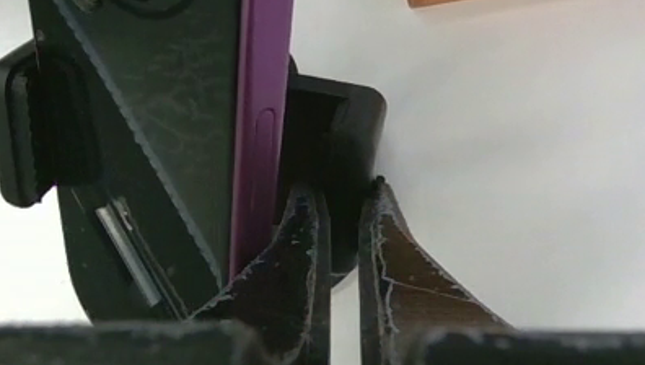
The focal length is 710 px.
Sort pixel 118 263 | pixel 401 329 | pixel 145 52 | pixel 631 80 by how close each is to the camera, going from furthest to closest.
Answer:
pixel 631 80 → pixel 118 263 → pixel 145 52 → pixel 401 329

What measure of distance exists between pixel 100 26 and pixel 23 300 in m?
0.28

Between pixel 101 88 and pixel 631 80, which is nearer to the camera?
pixel 101 88

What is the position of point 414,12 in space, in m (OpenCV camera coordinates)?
(0.053, -0.097, 0.392)

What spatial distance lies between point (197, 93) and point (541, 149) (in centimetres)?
31.5

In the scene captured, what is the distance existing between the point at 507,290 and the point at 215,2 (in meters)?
0.31

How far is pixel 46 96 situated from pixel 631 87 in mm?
337

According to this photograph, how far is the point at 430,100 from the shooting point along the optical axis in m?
0.38

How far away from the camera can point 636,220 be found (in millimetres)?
374

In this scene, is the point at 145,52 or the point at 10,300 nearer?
the point at 145,52

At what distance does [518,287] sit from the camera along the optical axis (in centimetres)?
36.7

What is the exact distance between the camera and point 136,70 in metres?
0.11

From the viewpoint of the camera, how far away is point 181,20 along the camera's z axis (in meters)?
0.09

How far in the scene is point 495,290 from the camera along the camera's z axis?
1.202 feet

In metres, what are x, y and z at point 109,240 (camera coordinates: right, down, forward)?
(-0.043, 0.011, 0.148)

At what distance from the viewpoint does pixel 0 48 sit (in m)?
0.38

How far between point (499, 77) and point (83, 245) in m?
0.28

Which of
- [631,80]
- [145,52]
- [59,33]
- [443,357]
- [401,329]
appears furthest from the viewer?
[631,80]

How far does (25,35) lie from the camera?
0.39 meters

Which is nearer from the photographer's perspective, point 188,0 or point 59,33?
point 188,0

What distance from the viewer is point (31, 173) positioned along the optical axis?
150 millimetres

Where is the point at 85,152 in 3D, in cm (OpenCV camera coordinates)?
(-4.6, -0.6, 14.1)

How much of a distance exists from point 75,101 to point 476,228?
272 millimetres
